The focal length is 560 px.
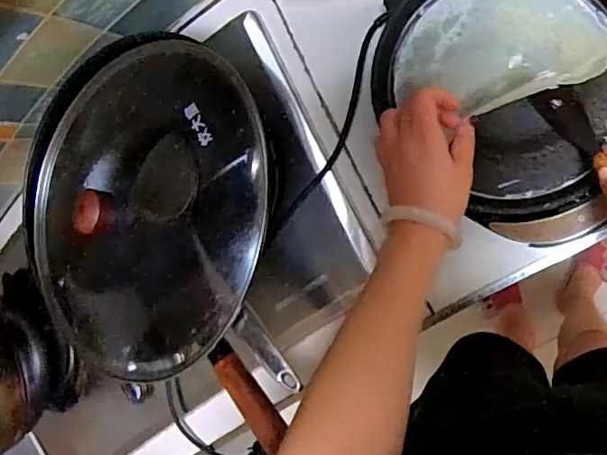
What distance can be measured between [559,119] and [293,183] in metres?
0.295

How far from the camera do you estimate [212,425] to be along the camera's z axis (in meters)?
0.707

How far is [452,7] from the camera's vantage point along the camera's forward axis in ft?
1.779

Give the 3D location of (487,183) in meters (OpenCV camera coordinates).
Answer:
(0.185, -0.047, 0.548)

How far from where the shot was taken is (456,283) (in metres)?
0.589

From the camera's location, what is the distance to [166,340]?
0.579 m

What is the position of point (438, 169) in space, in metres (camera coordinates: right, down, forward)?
(0.105, -0.046, 0.433)

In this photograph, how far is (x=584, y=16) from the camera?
495 mm

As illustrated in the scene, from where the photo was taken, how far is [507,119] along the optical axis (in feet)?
1.777

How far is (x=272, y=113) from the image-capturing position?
638 mm

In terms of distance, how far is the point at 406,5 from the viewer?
0.546m

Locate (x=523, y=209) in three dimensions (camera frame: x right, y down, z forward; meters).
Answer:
(0.218, -0.021, 0.527)

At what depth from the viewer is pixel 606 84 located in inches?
19.58
